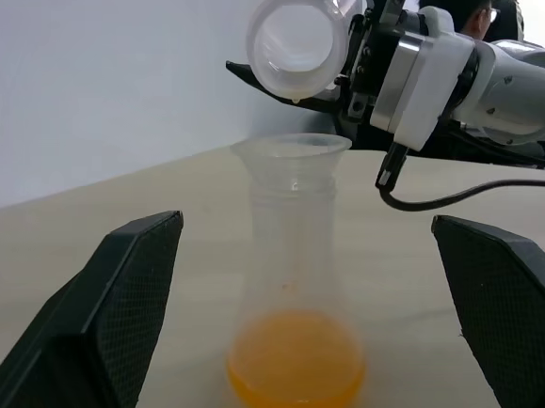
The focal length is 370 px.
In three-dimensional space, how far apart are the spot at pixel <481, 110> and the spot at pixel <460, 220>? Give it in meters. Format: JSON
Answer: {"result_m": 0.141}
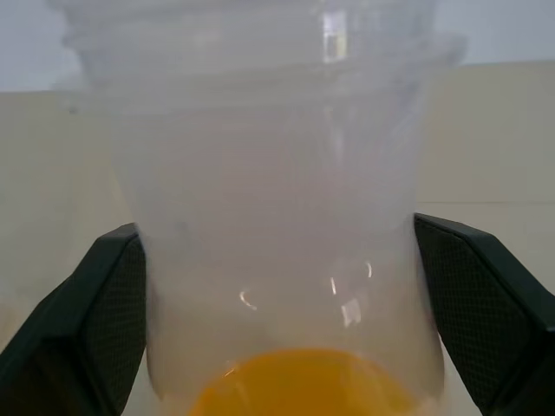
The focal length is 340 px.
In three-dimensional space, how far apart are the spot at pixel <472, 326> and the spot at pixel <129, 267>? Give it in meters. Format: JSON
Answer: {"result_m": 0.069}
